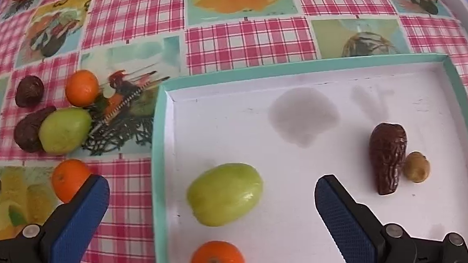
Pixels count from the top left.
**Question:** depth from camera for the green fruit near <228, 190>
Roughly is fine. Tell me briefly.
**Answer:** Roughly 14 cm from the viewpoint.

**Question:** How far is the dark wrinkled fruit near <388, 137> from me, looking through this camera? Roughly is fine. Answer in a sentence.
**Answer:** Its depth is about 15 cm.

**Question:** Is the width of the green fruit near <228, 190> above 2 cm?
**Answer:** Yes

